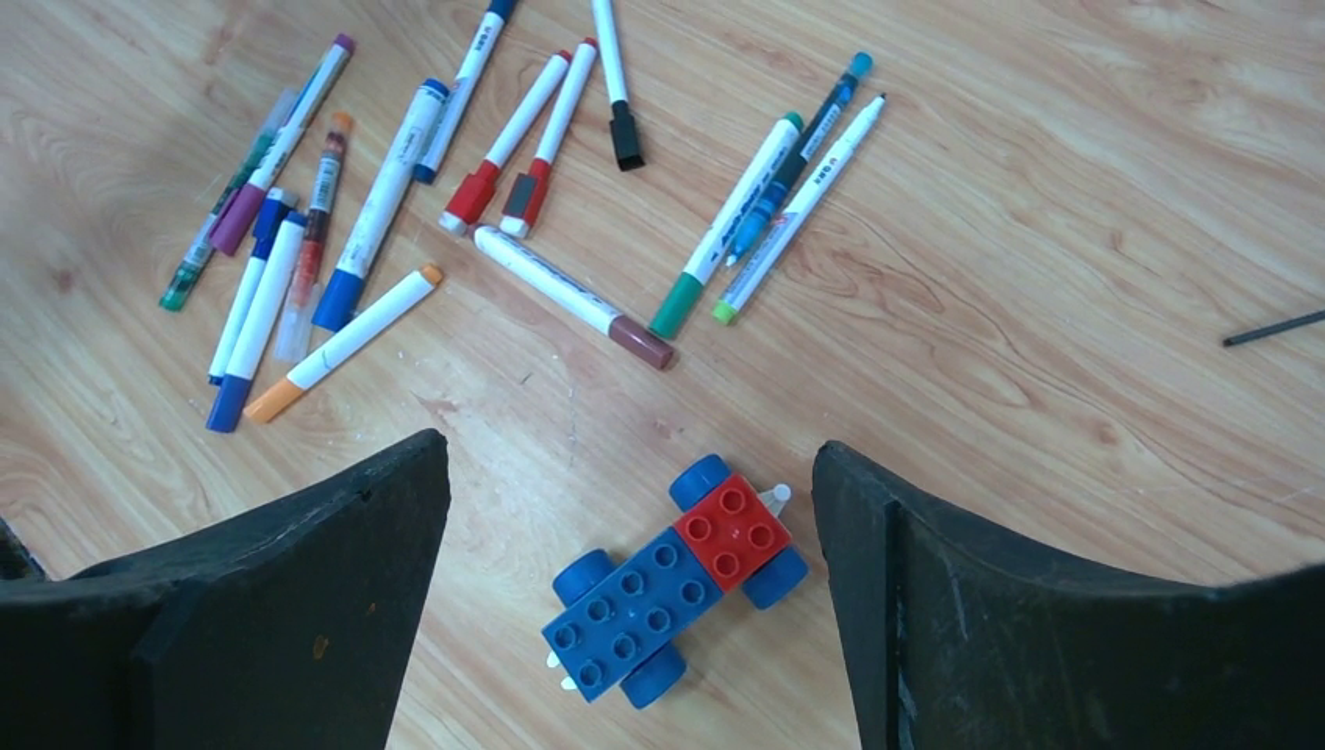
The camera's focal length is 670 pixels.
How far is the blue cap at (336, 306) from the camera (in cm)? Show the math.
Actual size ≈ 3.0 cm
Opposite edges: (327, 328), (351, 274)
Size in the image = √((351 − 327)² + (328 − 274)²) = 59 px
Distance = focal length × actual size ÷ size in the image = 670 × 3.0 ÷ 59 = 34.1 cm
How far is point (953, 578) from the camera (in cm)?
7.8
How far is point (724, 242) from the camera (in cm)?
30.9
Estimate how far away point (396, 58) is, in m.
0.378
